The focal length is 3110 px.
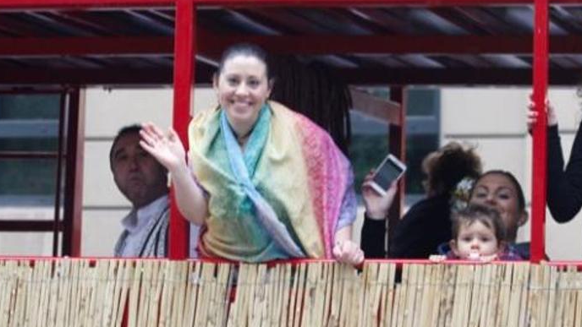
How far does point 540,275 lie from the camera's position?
12251mm

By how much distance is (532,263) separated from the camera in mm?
12269

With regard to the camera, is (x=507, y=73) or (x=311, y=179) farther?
(x=507, y=73)

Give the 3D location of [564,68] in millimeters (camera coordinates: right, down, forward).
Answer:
(1441, -503, 16367)

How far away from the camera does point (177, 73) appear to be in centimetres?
1281

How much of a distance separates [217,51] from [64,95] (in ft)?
8.77

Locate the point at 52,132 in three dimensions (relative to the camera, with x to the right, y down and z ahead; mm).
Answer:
(-2006, -263, 26108)

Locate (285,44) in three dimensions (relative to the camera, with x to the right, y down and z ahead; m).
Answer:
(-0.03, -0.57, 14.74)

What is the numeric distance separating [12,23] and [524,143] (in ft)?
40.7

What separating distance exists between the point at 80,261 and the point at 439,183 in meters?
3.48

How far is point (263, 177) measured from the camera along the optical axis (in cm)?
1250

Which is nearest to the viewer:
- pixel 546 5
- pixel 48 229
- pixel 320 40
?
pixel 546 5

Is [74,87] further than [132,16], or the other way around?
[74,87]

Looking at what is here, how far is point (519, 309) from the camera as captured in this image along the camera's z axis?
12.3 meters

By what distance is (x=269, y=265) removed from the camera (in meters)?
12.6

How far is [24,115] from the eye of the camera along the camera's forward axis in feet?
85.8

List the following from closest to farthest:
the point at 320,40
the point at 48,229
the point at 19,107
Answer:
the point at 320,40 < the point at 48,229 < the point at 19,107

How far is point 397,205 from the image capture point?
1720cm

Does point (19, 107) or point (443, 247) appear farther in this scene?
point (19, 107)

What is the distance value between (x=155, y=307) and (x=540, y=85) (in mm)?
1838

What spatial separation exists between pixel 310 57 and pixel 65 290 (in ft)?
9.71

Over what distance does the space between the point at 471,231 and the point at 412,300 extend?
0.79m

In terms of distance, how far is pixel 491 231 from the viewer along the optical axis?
1307 centimetres
